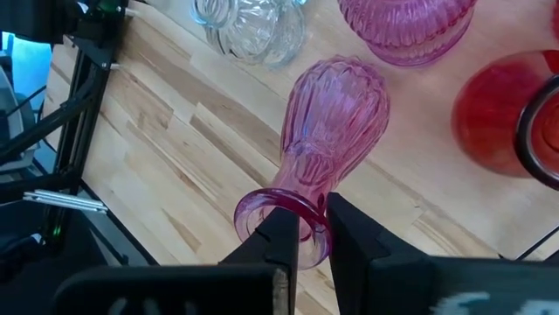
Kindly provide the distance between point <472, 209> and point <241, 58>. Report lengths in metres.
Approximately 0.195 m.

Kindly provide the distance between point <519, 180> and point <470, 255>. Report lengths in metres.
Approximately 0.197 m.

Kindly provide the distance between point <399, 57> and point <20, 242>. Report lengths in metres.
Approximately 0.945 m.

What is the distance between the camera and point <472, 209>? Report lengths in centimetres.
Approximately 19.6 cm.

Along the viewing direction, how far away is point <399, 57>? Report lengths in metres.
Approximately 0.179 m.

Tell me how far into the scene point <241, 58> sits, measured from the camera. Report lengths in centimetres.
Approximately 20.5 cm.

